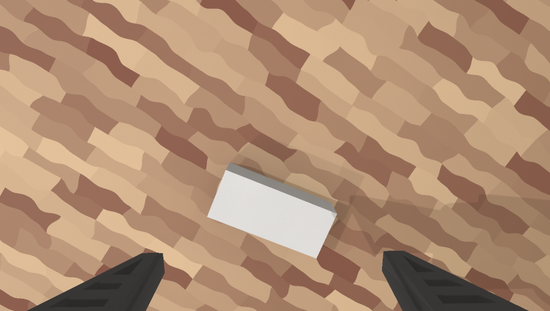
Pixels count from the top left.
I need the offset from my fingertips to point (x=350, y=268) along my own left/right, up/down and forward/back axes.
A: right: 0.052 m, up: 0.079 m, forward: 0.121 m
B: left: 0.052 m, up: 0.079 m, forward: 0.121 m
C: left: 0.052 m, down: 0.079 m, forward: 0.121 m
D: right: 0.052 m, down: 0.079 m, forward: 0.121 m
D
Could you work out how far sideways the hand must move to line up with point (x=191, y=242)?
A: left: 0.054 m
B: right: 0.054 m
A
Align with point (x=537, y=241): left or right?
A: right
B: left
A
Along the gripper's forward direction, how far do the fingertips have left to the block?
A: 0.103 m
B: 0.012 m
C: 0.050 m
D: 0.025 m
A
Does the hand's line of travel pass the block at a distance of 0.017 m or less?
A: No
B: Yes
A
